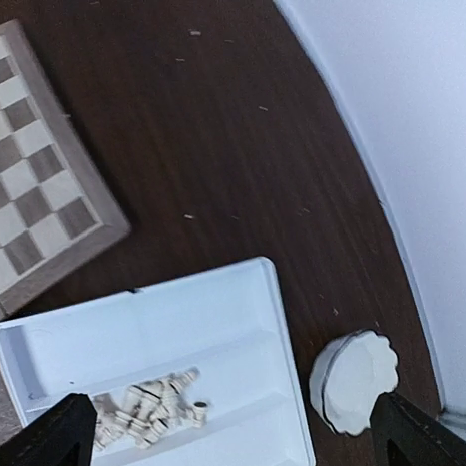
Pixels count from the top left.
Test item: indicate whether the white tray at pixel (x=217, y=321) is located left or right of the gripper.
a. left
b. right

a

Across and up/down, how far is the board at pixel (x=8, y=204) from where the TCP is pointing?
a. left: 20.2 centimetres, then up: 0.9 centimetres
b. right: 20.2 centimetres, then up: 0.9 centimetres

a

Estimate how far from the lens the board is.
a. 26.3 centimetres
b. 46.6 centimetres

a

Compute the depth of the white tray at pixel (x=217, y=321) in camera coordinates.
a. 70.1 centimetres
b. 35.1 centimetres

b

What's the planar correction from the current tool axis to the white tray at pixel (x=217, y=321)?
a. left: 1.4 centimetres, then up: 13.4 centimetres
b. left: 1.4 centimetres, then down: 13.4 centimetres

b

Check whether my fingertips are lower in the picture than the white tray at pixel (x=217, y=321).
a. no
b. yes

b

